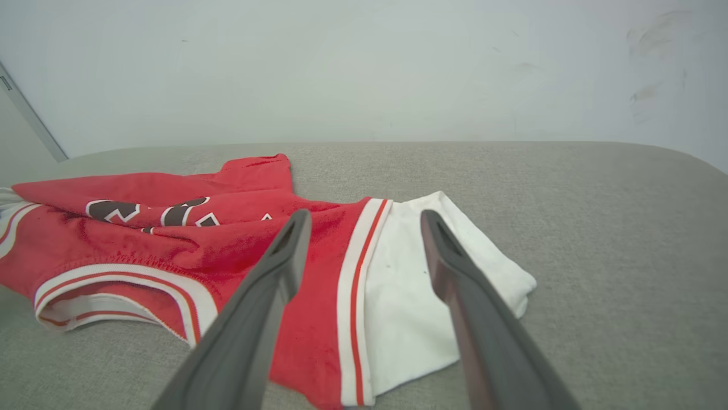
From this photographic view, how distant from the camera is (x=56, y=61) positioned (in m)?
0.645

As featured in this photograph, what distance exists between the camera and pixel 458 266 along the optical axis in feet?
0.263

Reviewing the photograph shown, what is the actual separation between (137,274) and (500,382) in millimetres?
228

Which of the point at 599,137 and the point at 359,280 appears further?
the point at 599,137

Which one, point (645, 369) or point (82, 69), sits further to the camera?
point (82, 69)

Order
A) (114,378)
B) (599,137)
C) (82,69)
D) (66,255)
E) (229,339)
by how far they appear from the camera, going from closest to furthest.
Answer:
(229,339) < (114,378) < (66,255) < (599,137) < (82,69)

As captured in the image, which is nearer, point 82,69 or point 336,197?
point 336,197

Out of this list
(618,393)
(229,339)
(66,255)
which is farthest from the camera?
(66,255)

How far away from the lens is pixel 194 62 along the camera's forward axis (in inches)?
22.81

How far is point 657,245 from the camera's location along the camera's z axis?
8.17 inches

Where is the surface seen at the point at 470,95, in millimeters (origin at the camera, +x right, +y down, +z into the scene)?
(200, -199, 515)

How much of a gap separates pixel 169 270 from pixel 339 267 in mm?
121

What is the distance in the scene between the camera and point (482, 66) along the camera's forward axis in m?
0.484

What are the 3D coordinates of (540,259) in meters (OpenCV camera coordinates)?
(0.133, 0.044, 0.206)

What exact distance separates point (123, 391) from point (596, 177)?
43.9 centimetres

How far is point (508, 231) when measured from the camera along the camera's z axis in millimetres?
233

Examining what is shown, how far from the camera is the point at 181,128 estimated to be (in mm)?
687

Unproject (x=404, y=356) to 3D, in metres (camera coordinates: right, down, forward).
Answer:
(0.024, 0.089, 0.160)

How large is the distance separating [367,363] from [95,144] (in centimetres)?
104.0

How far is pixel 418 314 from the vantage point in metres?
0.174

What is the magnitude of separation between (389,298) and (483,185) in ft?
0.559

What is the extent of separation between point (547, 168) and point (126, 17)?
2.692ft

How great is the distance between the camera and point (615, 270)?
0.193 metres
